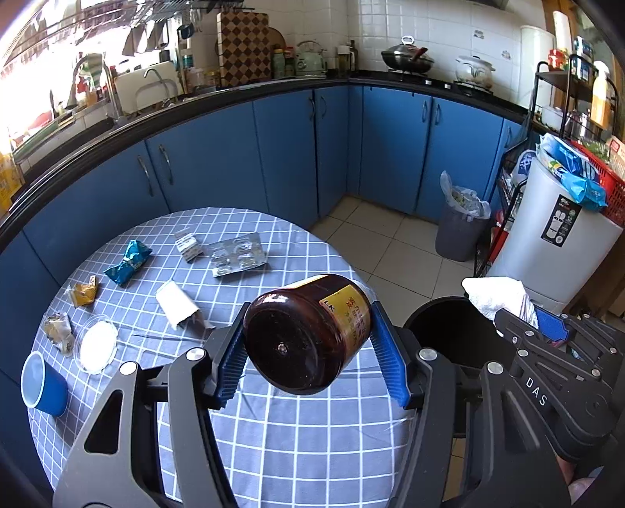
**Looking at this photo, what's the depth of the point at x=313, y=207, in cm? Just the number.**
123.2

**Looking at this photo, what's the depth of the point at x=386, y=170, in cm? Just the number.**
127.8

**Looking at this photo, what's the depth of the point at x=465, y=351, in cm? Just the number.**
35.8

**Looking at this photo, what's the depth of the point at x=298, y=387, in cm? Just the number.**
8.6

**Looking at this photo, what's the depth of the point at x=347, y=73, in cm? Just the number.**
129.3

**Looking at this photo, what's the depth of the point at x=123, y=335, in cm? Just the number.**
22.0

